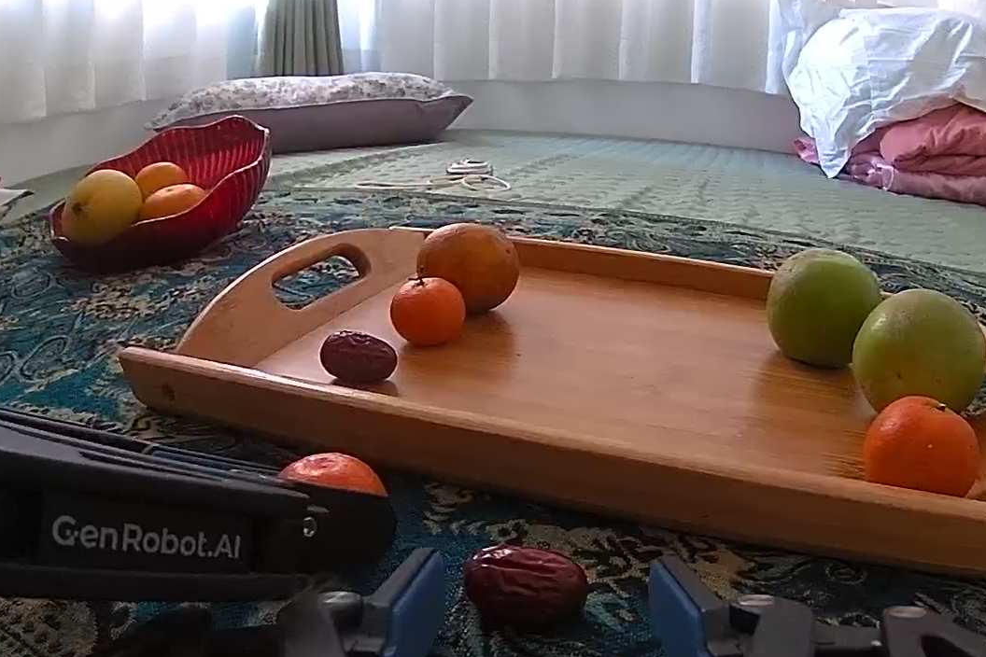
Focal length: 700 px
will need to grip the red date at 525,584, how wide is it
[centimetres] about 2.0 centimetres
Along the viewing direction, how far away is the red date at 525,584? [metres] about 0.166 metres
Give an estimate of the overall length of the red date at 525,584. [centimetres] about 3.2 centimetres
